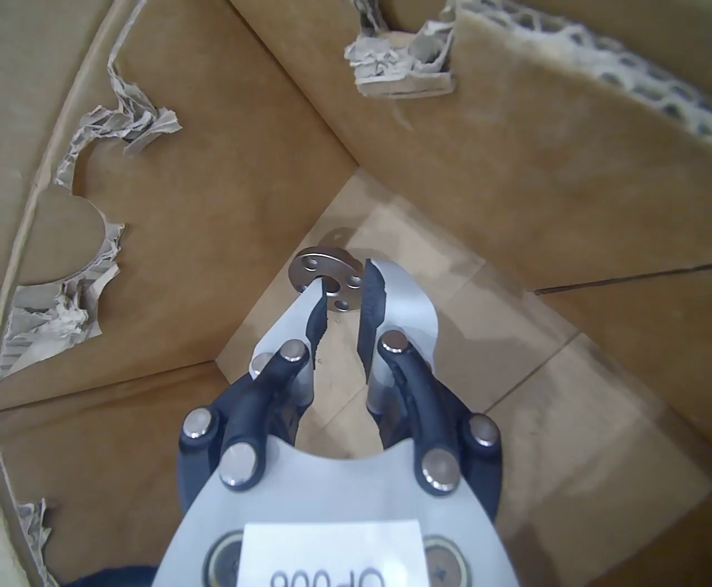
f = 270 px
The spot at pixel x=333, y=153 and the spot at pixel x=420, y=323 differ in depth, and the closer of them is the spot at pixel x=420, y=323.
Measured from the camera, the spot at pixel x=601, y=480 is 131 millimeters away.
Comparing the spot at pixel x=266, y=280 with the spot at pixel x=542, y=388, the object at greater depth is the spot at pixel x=266, y=280.
The spot at pixel x=532, y=537 is at a depth of 142 millimeters.
The real-world distance between the spot at pixel x=601, y=480 and the spot at pixel x=333, y=153 is approximately 253 millimeters.
From the spot at pixel x=556, y=414 to the spot at pixel x=420, y=323 it is 120 millimeters.
Seen from the camera, the spot at pixel x=556, y=414 lies at a depth of 143 millimeters.
